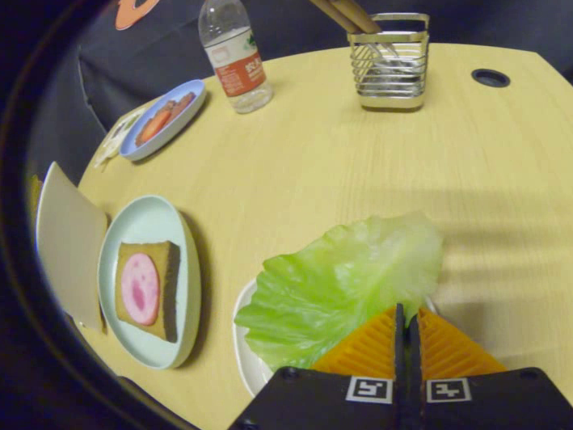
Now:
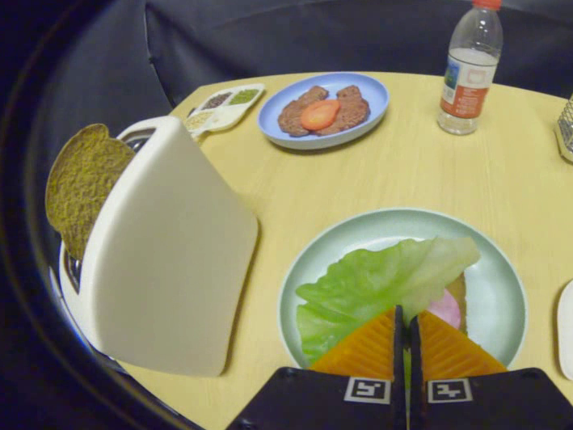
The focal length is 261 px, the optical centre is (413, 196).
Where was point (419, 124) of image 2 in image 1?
[219, 112]
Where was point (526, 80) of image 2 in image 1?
hidden
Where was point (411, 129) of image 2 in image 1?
[210, 120]
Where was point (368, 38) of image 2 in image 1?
hidden
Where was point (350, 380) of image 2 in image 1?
on the gripper
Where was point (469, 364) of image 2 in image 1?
on the gripper
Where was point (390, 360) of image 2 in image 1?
on the gripper
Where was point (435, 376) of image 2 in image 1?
on the gripper
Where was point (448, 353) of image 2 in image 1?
on the gripper
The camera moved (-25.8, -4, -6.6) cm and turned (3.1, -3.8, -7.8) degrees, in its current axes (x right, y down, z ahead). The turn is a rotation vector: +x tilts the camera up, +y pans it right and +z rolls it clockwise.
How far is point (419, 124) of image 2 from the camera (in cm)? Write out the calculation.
Same point in image 1: (219, 112)
Lens distortion: too large to triangulate
Estimated depth ~ 37.9 cm
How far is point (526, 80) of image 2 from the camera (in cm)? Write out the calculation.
Same point in image 1: hidden, so can't triangulate
Estimated depth ~ 57.7 cm
